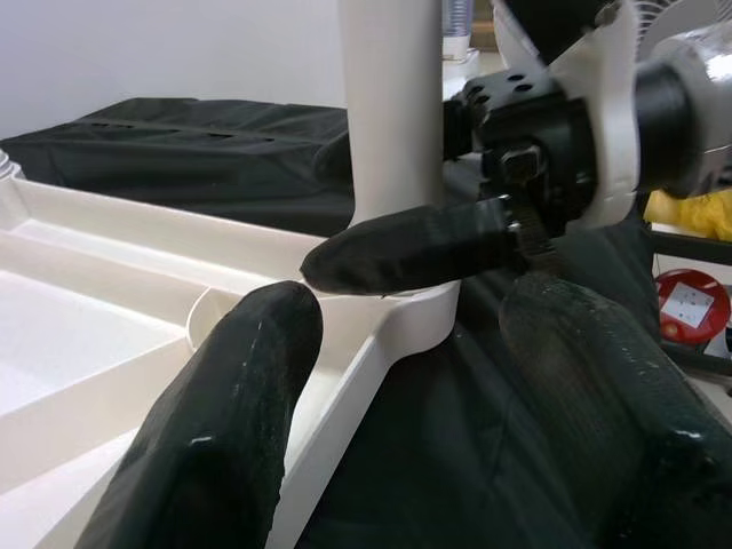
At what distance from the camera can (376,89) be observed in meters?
0.178

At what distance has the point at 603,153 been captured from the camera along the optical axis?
148 mm

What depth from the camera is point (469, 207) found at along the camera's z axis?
0.139 m

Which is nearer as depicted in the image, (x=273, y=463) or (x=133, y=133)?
(x=273, y=463)

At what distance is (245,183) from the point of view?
0.364m

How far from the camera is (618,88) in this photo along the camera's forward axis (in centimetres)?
14.2

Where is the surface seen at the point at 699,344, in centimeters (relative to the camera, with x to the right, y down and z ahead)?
(67.9, 14.8, 95.4)

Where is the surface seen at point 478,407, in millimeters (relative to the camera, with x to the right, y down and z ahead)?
(45, 56, 193)

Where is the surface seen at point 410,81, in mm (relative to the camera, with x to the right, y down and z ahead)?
(15, -71, 174)

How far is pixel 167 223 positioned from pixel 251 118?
1.032 ft

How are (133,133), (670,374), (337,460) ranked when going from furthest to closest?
(133,133) > (337,460) > (670,374)

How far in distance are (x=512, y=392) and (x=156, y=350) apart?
0.149 meters

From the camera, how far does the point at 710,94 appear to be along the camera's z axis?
0.148 metres

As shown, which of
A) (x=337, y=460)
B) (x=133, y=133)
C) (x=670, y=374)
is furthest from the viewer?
(x=133, y=133)

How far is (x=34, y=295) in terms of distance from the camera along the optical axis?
255 mm

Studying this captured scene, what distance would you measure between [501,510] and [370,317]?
3.21 inches

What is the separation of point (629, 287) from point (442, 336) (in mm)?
124

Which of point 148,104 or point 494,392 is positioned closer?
point 494,392

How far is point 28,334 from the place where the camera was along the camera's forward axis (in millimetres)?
229

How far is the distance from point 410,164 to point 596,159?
0.071 metres

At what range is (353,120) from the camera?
0.193 m

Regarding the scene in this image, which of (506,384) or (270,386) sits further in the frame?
(506,384)

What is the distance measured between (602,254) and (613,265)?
0.011 m
